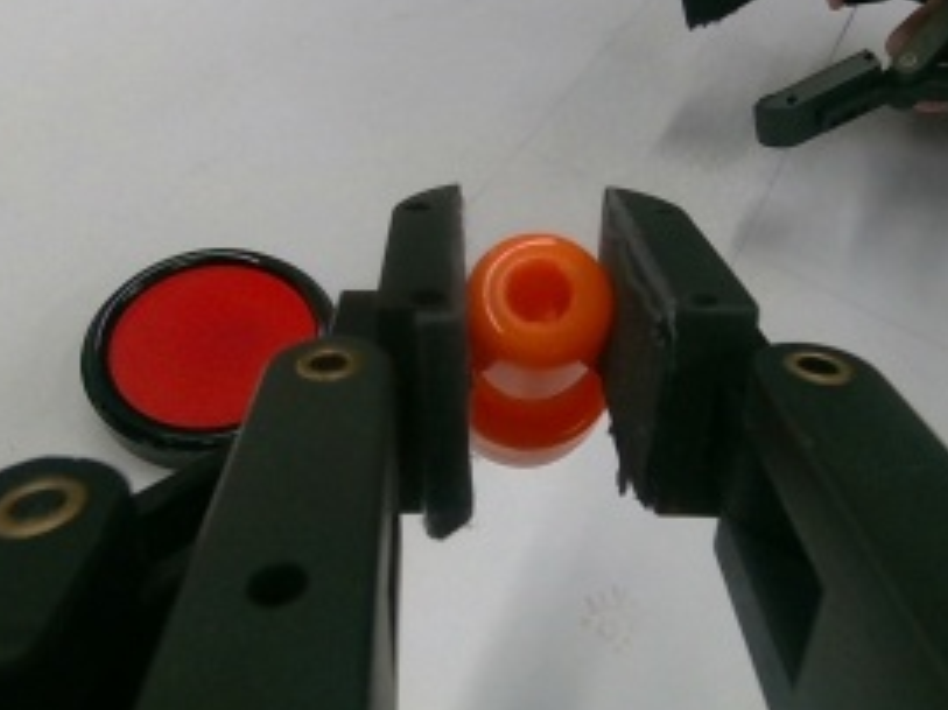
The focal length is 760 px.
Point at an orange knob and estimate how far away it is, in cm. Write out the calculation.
Location: (536, 281)
Edges: (540, 236), (540, 463)
Size in pixels = 463 - 236 = 227 px
Actual size ≈ 3.3 cm
Depth = focal length · actual size / size in pixels = 760 · 3.3 / 227 = 11.0 cm
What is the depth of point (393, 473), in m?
0.069
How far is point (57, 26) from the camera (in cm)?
30.4
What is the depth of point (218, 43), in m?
0.311
